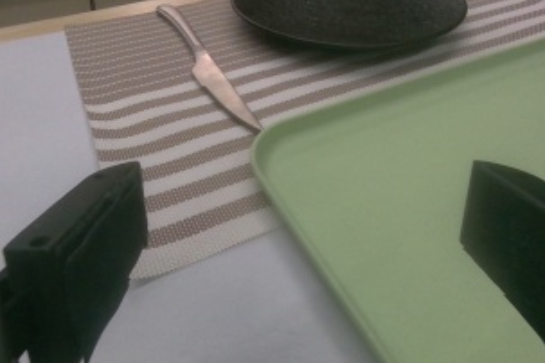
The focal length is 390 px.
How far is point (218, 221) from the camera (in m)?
0.193
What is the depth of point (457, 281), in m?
0.168
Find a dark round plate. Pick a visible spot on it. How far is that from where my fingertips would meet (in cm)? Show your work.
Where the fingertips would meet: at (299, 182), depth ≈ 11.4 cm
Dark round plate: at (328, 4), depth ≈ 36.9 cm
Ahead = object depth − fingertip depth = 36.9 − 11.4 = 25.5 cm
Right of the fingertips ≈ 4.9 cm
Down from the fingertips ≈ -15.2 cm
Straight-line distance = √(ahead² + right² + down²) = √(25.5² + 4.9² + (-15.2)²) = 30.1 cm
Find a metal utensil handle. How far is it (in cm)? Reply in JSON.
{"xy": [169, 13], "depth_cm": 37.6}
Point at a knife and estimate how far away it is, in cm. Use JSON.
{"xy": [205, 70], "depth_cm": 29.6}
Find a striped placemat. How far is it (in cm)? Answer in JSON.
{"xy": [159, 123], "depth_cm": 25.2}
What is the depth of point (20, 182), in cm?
21.5
